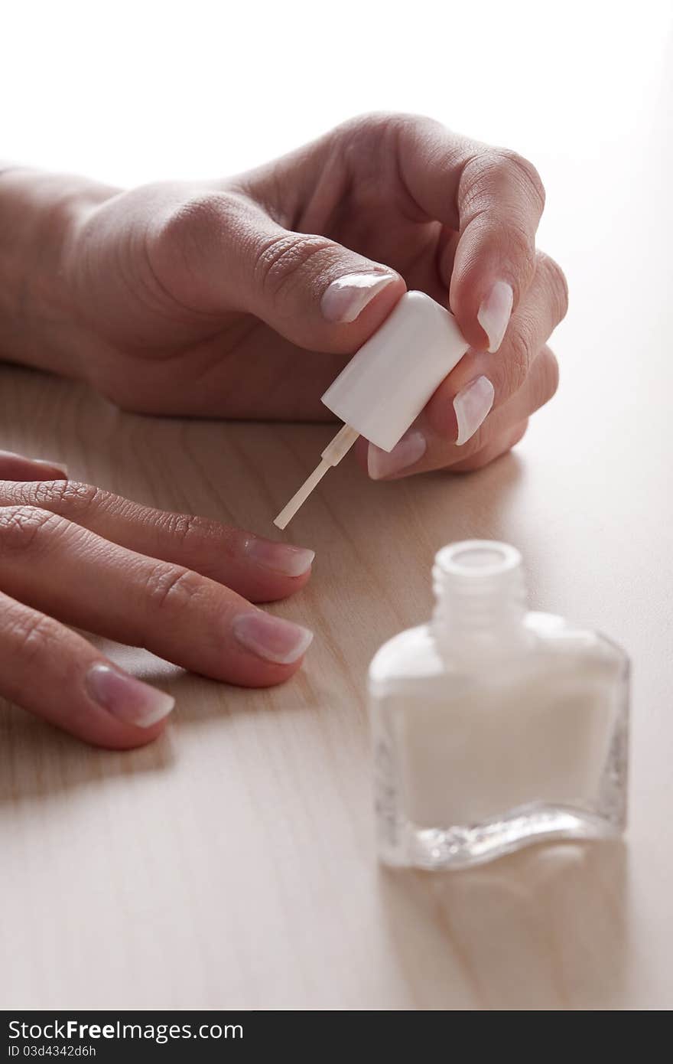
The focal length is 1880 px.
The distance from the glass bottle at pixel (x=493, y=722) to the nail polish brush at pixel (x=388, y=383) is 8.7 cm.
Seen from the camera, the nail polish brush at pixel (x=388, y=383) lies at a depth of 35.0 cm.
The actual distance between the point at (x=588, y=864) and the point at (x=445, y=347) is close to 10.4 cm.
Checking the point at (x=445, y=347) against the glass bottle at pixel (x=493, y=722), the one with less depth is the glass bottle at pixel (x=493, y=722).
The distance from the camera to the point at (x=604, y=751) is 29.4 cm.
